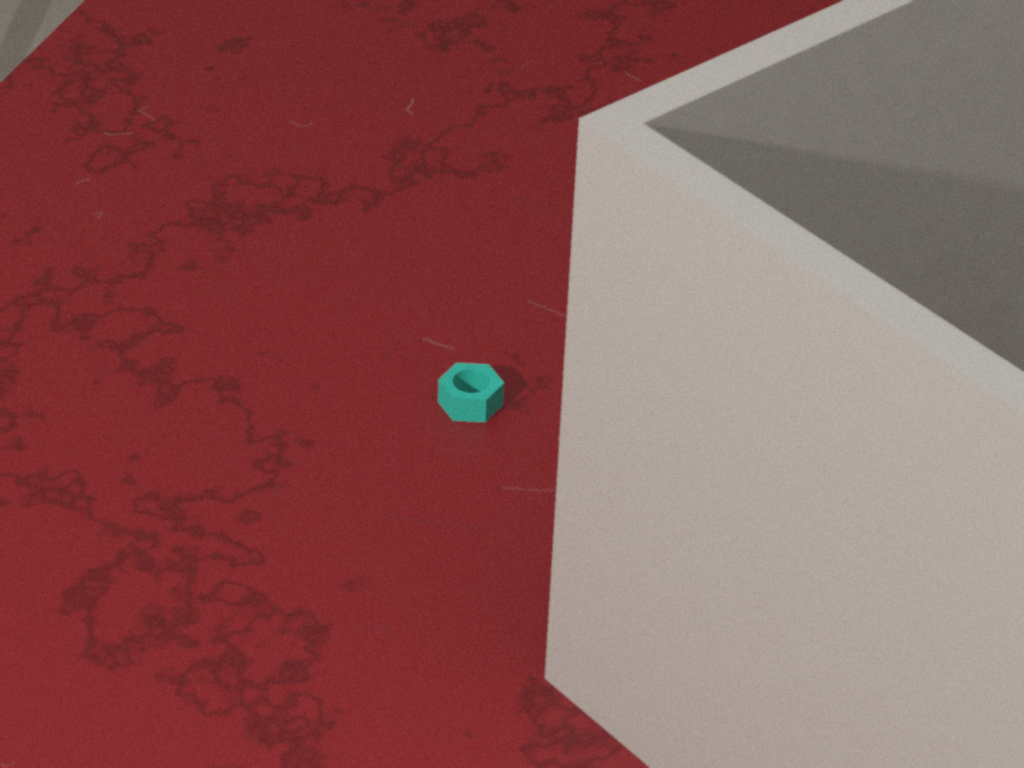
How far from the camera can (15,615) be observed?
0.731 metres

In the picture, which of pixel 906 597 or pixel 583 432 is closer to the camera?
pixel 906 597

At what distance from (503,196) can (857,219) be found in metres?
0.216

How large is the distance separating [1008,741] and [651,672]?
119 millimetres

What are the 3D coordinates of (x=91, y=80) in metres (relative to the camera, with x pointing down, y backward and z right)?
(-0.100, -0.930, -0.138)

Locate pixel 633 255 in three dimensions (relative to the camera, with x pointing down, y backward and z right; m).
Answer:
(-0.028, -0.618, 0.027)

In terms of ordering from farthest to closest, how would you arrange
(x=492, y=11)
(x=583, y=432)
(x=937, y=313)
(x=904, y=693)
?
(x=492, y=11) → (x=937, y=313) → (x=583, y=432) → (x=904, y=693)

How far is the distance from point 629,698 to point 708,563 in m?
0.063

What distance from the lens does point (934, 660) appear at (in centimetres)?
59.1

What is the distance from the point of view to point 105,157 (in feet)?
2.938

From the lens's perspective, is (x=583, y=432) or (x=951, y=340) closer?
(x=951, y=340)

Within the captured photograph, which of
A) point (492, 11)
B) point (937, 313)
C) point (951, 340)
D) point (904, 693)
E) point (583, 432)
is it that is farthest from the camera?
point (492, 11)

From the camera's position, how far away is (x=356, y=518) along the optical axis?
765 mm

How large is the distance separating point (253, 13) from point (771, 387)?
1.363ft

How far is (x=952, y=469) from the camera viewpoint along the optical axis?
1.845ft

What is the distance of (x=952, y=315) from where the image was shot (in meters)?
0.744

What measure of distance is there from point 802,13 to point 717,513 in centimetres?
38.6

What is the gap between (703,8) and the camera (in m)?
0.980

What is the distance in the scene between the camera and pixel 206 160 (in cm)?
89.6

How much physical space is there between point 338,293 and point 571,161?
102 millimetres

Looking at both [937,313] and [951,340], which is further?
[937,313]

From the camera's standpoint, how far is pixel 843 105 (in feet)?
2.168

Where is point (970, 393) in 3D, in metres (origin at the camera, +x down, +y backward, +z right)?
(0.002, -0.549, 0.089)
